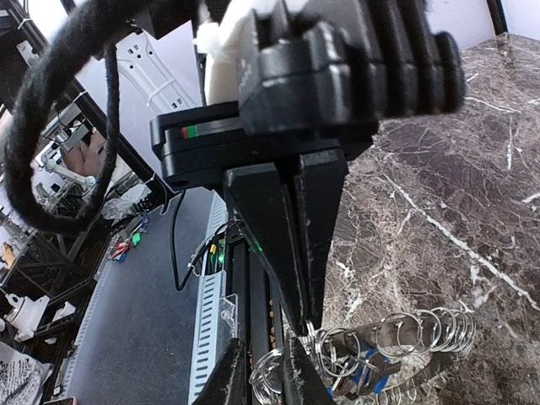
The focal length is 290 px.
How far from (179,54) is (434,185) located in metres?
0.554

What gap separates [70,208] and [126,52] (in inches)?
153.75

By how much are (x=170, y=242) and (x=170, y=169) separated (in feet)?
1.629

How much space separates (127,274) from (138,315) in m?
0.160

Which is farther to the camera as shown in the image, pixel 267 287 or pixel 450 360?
pixel 267 287

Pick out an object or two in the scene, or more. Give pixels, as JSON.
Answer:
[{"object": "keyring", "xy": [396, 337]}]

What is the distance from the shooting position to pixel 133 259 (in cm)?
61.0

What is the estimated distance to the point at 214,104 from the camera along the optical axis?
109mm

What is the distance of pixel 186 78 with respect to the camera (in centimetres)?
58.8

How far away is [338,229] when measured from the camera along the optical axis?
0.356 m

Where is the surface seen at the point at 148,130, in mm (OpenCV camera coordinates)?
(-273, -176, 648)

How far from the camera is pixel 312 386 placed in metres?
0.063

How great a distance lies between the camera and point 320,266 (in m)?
0.115

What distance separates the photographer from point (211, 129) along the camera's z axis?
10.4cm

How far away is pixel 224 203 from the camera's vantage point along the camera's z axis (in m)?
0.559

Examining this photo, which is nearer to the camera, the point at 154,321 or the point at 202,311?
the point at 202,311

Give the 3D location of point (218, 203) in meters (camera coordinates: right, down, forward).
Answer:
(-0.086, 0.001, 0.571)
